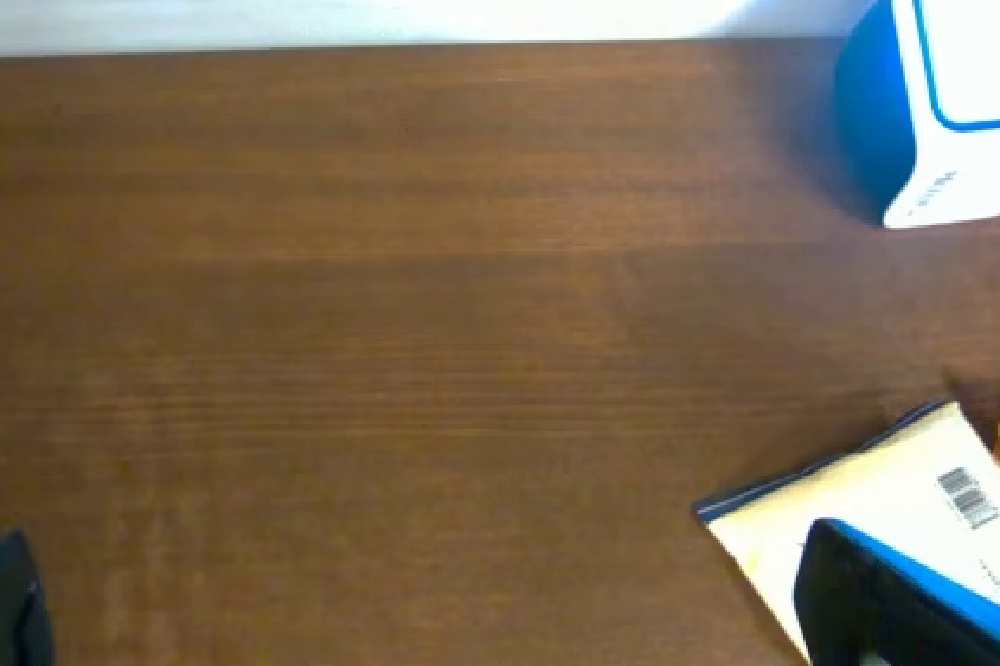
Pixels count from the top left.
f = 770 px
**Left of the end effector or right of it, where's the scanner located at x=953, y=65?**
I'm going with right.

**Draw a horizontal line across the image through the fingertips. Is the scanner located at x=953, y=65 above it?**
Yes.

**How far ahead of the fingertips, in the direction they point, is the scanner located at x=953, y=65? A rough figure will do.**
34 centimetres more.

